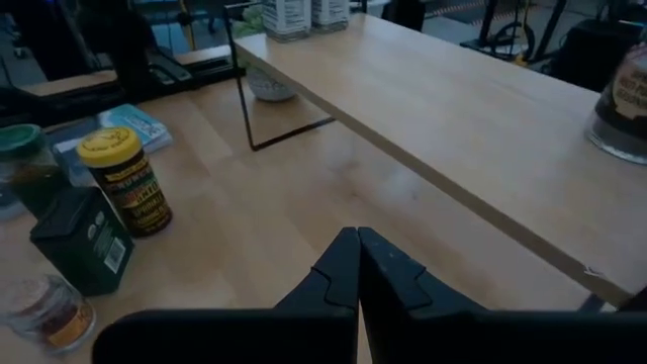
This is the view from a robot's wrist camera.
The green-lidded jar at <32, 175> sits 29.7 centimeters from the camera.
Taking its longest dimension, the yellow-lidded jar at <108, 150> measures about 11.3 centimeters.
